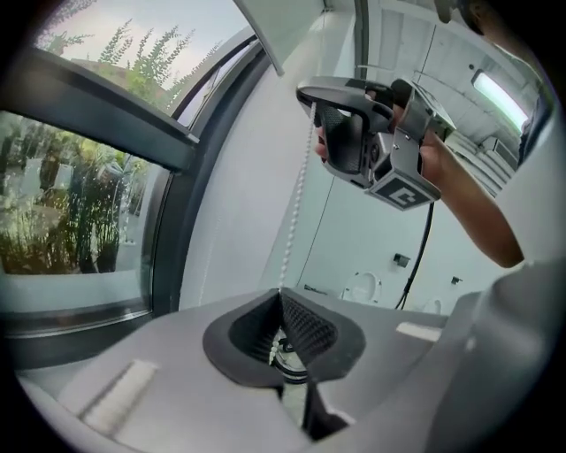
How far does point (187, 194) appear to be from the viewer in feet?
0.952

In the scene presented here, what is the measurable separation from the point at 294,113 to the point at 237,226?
27.6 cm

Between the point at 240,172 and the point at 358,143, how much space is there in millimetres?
232

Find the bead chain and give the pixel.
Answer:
(296, 207)

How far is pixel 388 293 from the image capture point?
4.377 feet

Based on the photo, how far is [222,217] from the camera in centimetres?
28.8

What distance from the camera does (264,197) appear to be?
25.1cm

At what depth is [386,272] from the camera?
1.369 metres

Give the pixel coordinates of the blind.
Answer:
(283, 26)

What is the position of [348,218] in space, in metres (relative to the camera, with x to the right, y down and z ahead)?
(0.852, -0.060, 1.533)

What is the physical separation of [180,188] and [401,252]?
2162 millimetres

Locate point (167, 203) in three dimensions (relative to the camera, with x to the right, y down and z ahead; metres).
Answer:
(-0.327, -0.061, 0.320)

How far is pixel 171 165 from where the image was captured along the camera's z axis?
0.255m

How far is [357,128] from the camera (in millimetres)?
127

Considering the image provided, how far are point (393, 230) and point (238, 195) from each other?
1.904 meters

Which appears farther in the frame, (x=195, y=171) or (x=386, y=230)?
(x=386, y=230)

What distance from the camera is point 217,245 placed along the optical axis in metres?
0.288

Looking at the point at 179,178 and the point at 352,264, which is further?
the point at 352,264
